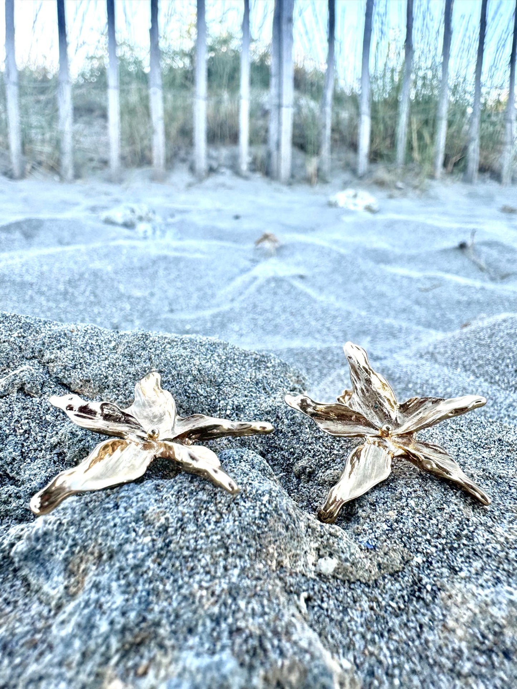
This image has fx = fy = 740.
physical length of the star-shaped earring @ <140, 443>: 50 millimeters
object length the gold metal petal @ <96, 472>: 26 millimeters
the gold metal petal @ <96, 472> camera distance: 136 millimeters
